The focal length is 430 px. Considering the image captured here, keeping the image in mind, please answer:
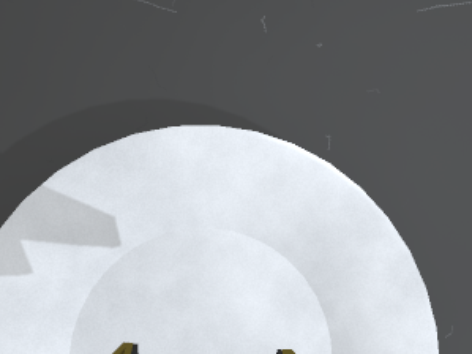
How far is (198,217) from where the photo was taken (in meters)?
0.195

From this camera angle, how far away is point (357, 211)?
0.658 feet

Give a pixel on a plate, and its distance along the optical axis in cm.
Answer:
[202, 318], 18.9 cm

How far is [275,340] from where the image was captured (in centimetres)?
19.3

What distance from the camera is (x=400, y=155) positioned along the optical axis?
226mm

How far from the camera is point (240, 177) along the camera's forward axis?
19.6 centimetres

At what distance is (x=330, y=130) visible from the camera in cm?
22.1

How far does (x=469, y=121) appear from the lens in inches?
9.31

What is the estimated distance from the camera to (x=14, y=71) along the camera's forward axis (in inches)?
7.72

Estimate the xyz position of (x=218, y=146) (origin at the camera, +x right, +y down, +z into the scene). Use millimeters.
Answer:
(-8, -13, 193)
